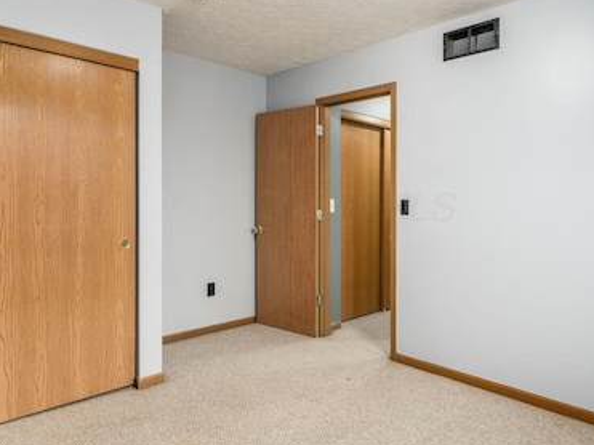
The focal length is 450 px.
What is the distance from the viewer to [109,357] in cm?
289

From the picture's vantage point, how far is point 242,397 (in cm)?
279

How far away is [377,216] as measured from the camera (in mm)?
4683

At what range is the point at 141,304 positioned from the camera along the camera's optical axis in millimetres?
2990

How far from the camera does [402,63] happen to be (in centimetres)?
319

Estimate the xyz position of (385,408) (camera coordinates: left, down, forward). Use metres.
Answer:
(-0.51, 1.06, 2.56)

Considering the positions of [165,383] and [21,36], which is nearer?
[21,36]

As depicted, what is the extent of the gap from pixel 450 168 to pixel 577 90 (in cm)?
89

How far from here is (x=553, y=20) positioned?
237cm

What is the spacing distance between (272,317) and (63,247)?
2084 millimetres

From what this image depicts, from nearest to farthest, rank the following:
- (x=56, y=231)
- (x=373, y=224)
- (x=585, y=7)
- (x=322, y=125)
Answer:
(x=585, y=7), (x=56, y=231), (x=322, y=125), (x=373, y=224)

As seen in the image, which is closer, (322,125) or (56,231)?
(56,231)

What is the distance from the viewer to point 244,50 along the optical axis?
3.67 metres

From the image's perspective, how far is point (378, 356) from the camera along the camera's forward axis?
3434 mm

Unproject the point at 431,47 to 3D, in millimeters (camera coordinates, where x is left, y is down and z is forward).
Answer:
(-942, -1220, 3001)

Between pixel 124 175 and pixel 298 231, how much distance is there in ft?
5.28

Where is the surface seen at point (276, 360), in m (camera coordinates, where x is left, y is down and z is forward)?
(0.13, 1.01, 3.40)

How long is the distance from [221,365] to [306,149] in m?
1.86

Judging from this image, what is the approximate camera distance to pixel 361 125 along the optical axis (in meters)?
4.46

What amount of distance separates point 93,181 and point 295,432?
180cm

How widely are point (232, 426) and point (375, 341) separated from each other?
5.50 ft

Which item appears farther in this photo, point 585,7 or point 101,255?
point 101,255

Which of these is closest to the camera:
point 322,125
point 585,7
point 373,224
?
point 585,7
